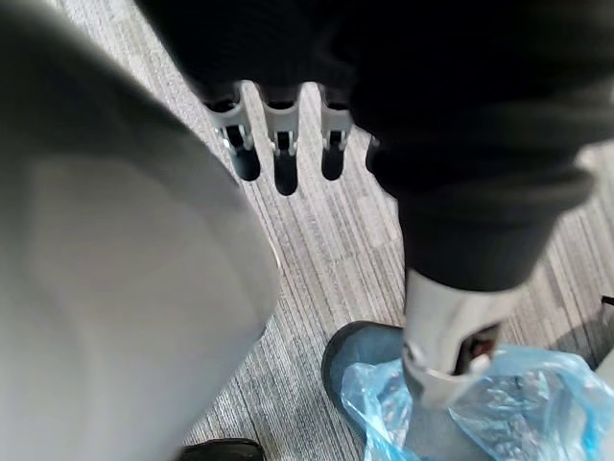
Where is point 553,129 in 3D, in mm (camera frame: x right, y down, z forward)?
(32, -15, 40)

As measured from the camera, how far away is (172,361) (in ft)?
0.324

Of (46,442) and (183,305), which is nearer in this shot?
(46,442)

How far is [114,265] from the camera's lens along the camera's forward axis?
79 mm

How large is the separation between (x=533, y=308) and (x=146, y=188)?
2.750ft

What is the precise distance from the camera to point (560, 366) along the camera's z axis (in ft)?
0.949

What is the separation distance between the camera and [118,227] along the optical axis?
7.9 centimetres

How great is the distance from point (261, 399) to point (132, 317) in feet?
1.500

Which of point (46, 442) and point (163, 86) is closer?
point (46, 442)

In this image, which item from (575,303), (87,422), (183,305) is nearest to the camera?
(87,422)

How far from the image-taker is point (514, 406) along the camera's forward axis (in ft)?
1.125

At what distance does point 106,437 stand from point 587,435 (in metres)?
0.432

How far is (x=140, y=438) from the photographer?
94 millimetres

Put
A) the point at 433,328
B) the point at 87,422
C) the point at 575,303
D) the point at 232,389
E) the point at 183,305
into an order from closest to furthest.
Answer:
the point at 433,328 → the point at 87,422 → the point at 183,305 → the point at 232,389 → the point at 575,303

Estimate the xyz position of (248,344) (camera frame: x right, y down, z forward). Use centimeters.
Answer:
(-3.5, 5.5, 15.0)

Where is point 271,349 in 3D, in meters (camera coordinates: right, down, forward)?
(-0.074, 0.186, 0.484)

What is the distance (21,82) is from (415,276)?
0.312ft

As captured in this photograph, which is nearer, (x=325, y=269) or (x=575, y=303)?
(x=325, y=269)

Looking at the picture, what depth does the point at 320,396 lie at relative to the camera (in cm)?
50.3

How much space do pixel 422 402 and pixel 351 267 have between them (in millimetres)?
478

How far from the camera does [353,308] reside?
21.14 inches

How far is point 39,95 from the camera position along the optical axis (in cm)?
6.6

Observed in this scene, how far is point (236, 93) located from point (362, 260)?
471mm
